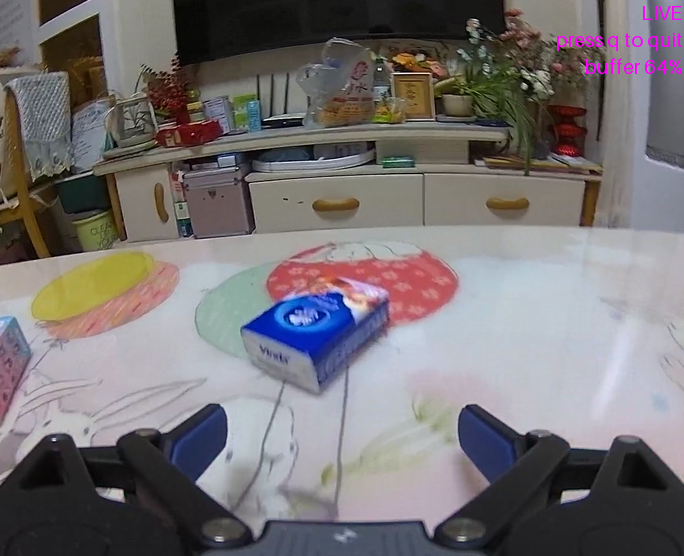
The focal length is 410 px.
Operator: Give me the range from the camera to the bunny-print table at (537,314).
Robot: The depth is 21.8 centimetres.
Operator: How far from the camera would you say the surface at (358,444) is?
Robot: I'd estimate 15.2 centimetres.
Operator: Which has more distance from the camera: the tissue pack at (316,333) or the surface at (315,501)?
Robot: It would be the tissue pack at (316,333).
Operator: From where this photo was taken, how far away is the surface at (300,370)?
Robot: The camera is 17.9 centimetres from the surface at (300,370).
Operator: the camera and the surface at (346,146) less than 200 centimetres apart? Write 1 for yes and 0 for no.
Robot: 1
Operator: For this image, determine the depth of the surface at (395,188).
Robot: It's about 108.7 centimetres away.
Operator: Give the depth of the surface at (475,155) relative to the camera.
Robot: Around 109.8 centimetres.
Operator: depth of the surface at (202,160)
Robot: It's 113.1 centimetres away.
